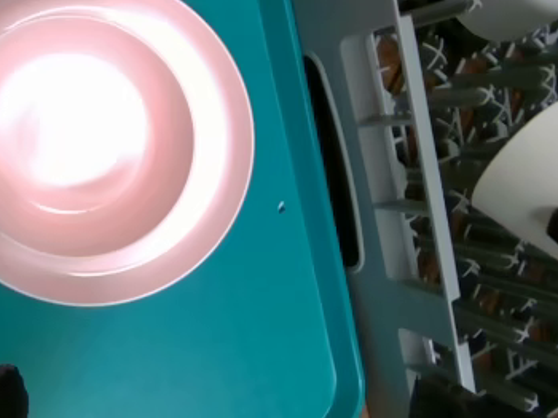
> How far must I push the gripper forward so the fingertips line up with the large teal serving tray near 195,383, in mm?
About 193 mm.
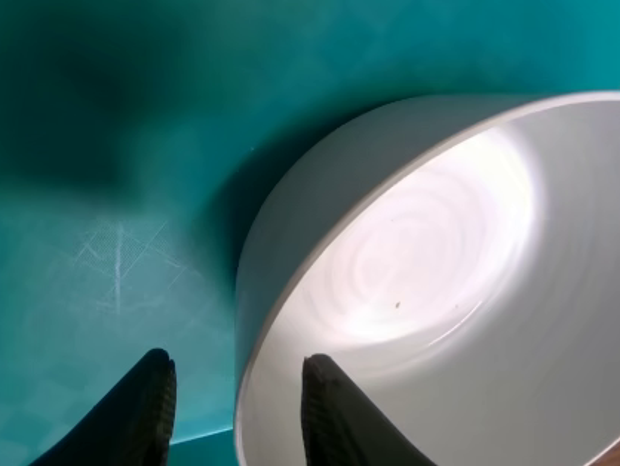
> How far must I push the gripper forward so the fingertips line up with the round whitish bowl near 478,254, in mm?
About 56 mm.
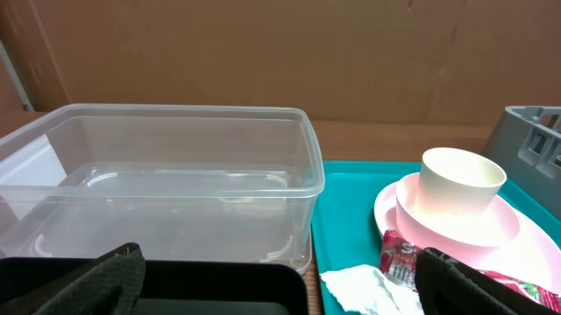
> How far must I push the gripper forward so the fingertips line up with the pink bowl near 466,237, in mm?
About 143 mm.
